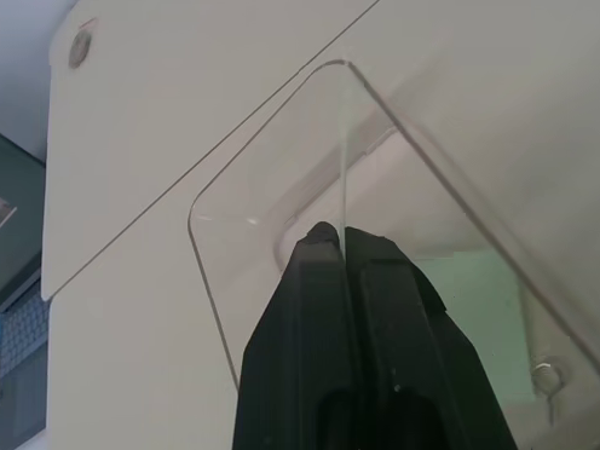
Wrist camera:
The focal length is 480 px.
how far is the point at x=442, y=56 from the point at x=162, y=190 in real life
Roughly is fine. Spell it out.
twenty-two centimetres

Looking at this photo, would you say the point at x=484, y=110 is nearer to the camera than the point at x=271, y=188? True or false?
true

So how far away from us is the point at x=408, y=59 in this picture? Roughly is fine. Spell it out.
twenty-three centimetres

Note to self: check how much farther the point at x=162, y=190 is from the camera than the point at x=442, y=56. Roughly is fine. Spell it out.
thirteen centimetres

